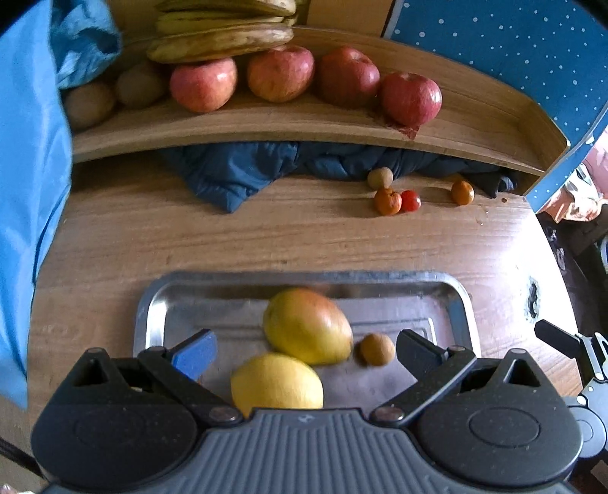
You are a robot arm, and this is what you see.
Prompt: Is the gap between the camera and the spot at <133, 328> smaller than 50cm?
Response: yes

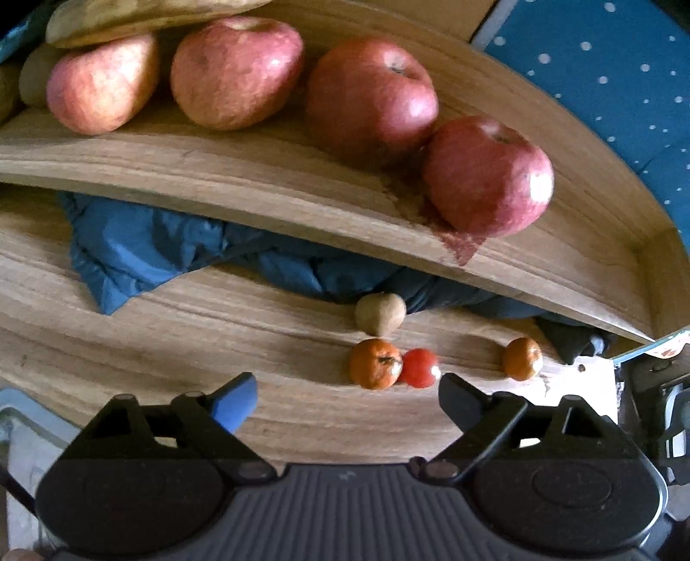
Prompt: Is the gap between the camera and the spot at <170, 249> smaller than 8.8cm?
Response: no

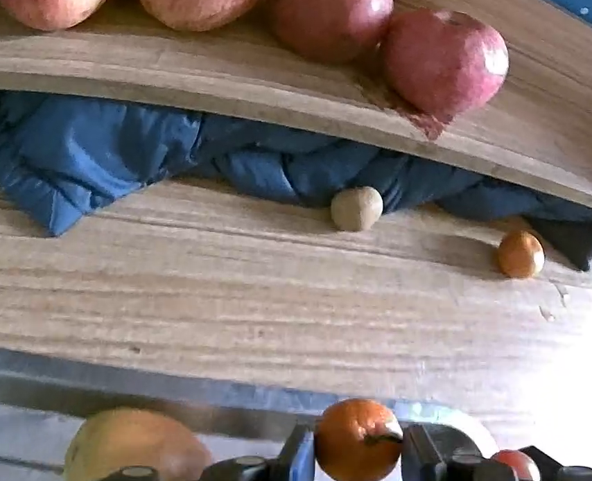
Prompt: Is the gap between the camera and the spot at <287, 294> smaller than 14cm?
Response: no

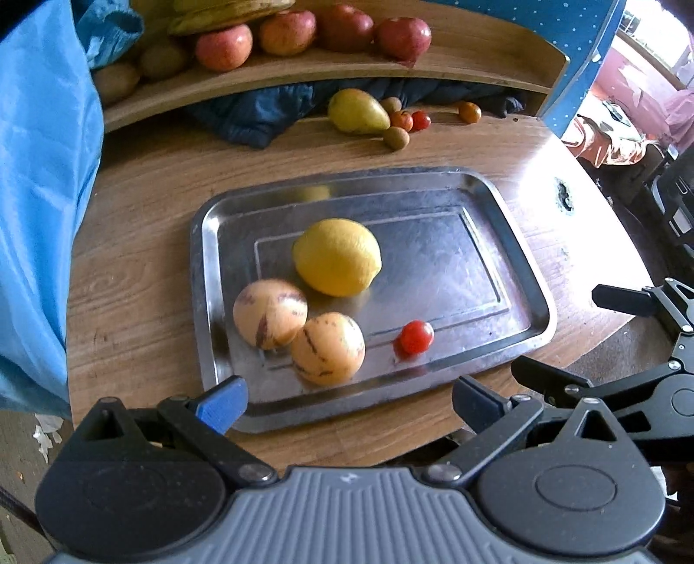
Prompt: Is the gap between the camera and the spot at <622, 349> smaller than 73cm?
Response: no

